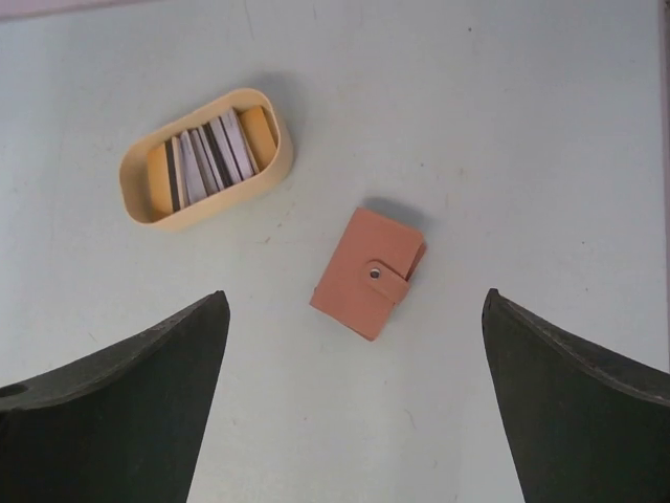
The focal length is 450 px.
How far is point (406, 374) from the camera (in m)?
0.413
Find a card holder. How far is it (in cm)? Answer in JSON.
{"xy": [362, 288], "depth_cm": 41.2}
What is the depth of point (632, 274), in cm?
37.9
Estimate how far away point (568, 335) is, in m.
0.106
